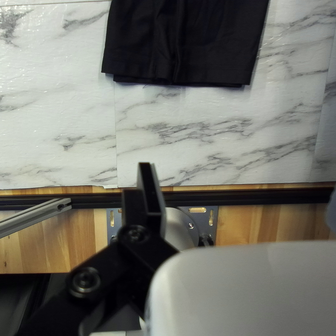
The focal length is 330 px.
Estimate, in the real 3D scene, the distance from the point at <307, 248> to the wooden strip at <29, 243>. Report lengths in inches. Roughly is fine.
22 inches.
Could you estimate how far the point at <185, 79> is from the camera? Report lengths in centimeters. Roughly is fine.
49 centimeters.
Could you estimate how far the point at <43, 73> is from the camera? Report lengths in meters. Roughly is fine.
0.46 meters.
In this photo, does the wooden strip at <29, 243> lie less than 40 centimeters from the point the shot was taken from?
No.
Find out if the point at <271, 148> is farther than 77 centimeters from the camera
No.
